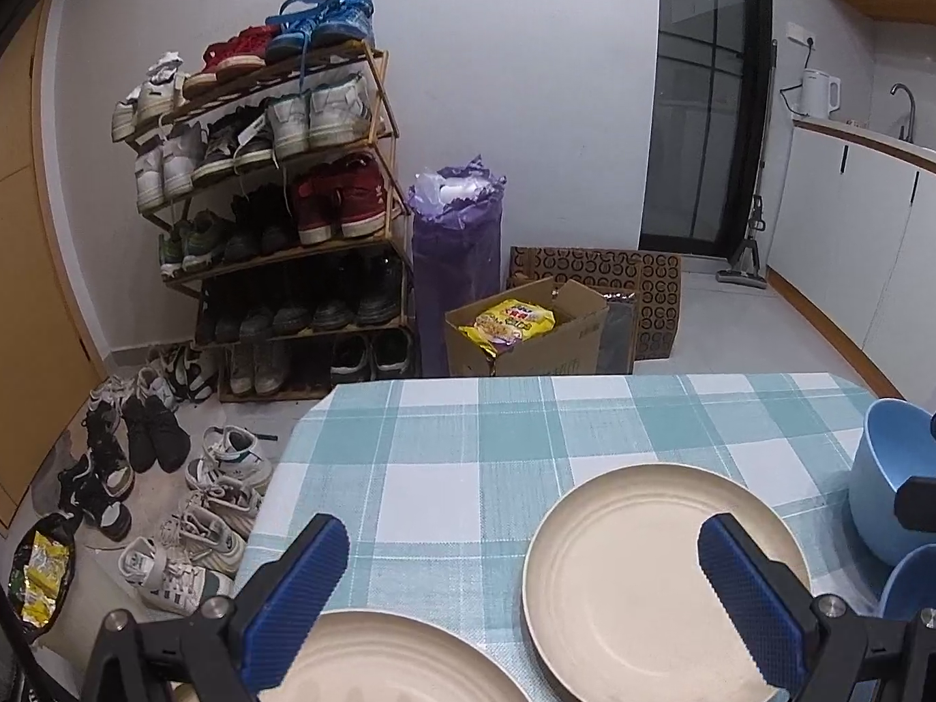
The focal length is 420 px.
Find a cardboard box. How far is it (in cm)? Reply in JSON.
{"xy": [527, 338], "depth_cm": 78.6}
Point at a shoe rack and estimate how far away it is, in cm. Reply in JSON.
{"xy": [268, 202], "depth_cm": 78.6}
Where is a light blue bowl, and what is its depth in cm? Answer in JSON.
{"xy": [877, 501], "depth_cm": 21.5}
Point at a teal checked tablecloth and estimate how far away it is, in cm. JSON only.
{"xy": [459, 461], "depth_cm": 33.9}
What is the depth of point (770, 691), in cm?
16.9
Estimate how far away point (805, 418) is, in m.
0.39
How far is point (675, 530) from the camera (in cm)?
28.7
